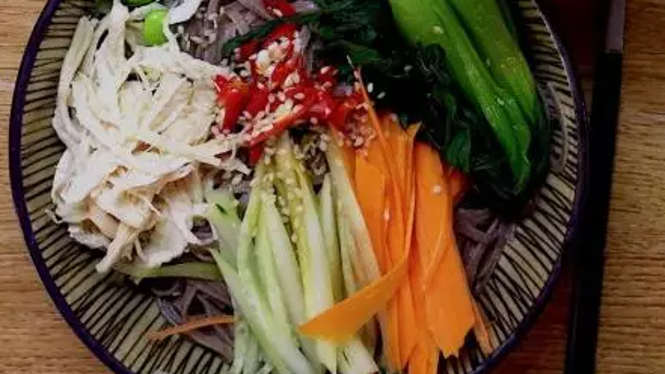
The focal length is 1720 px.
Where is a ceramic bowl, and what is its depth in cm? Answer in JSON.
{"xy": [131, 305], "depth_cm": 53.7}
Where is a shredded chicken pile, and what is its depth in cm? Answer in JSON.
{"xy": [134, 142], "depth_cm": 52.6}
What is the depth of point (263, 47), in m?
0.537
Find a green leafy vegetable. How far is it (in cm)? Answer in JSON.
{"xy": [444, 33], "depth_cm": 52.5}
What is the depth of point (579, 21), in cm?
54.9
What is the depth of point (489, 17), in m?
0.524
